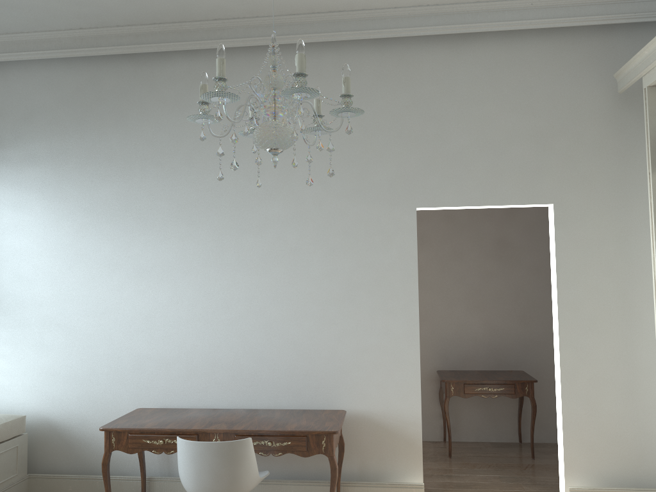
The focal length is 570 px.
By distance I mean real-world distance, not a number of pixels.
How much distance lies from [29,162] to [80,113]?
20.6 inches

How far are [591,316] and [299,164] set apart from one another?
2196 millimetres

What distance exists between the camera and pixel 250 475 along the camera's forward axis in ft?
9.69

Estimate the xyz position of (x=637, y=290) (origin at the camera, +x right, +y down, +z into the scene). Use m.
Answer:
(2.01, 0.29, 3.69)

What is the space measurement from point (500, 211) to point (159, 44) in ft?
10.9

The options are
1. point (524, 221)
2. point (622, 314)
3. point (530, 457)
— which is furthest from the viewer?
point (524, 221)

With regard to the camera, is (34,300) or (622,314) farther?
(34,300)

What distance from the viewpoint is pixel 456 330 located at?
5.38m

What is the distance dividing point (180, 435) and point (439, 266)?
9.86ft

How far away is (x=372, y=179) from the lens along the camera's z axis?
392 cm

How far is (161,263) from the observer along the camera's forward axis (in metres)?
4.05

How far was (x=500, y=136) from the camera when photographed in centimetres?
384

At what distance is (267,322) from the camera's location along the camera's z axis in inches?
155

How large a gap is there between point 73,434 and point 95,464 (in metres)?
0.26

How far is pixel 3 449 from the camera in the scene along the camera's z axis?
372 cm

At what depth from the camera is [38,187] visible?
4.19 meters

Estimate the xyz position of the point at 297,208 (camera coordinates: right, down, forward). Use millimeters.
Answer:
(-212, -262, 3966)

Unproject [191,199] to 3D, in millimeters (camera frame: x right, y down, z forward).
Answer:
(-976, -332, 4055)

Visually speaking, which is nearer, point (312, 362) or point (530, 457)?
point (312, 362)

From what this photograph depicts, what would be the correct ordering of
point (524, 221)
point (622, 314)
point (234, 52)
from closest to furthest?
point (622, 314) → point (234, 52) → point (524, 221)

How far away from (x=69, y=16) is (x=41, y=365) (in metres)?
2.45

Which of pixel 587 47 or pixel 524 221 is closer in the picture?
pixel 587 47

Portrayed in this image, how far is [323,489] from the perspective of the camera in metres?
3.73
